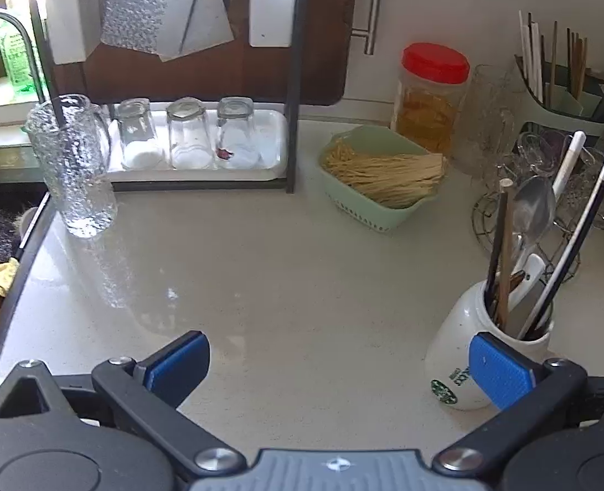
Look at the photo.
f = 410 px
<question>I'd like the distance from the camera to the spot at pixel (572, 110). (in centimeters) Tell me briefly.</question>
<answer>The spot at pixel (572, 110) sits 49.1 cm from the camera.</answer>
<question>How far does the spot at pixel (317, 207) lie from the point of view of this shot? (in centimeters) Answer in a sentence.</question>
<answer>The z-distance from the camera to the spot at pixel (317, 207) is 51.9 cm.</answer>
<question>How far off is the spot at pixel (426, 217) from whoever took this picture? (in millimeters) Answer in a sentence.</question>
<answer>The estimated depth of the spot at pixel (426, 217) from the camera is 521 mm.</answer>
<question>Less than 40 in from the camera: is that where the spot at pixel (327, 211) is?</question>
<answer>yes</answer>
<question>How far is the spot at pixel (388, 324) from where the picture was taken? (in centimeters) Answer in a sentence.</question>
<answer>The distance between the lens and the spot at pixel (388, 324) is 41.5 cm.</answer>
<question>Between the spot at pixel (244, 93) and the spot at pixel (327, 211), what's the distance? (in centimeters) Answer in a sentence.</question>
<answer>The estimated distance from the spot at pixel (327, 211) to the spot at pixel (244, 93) is 19.0 cm.</answer>
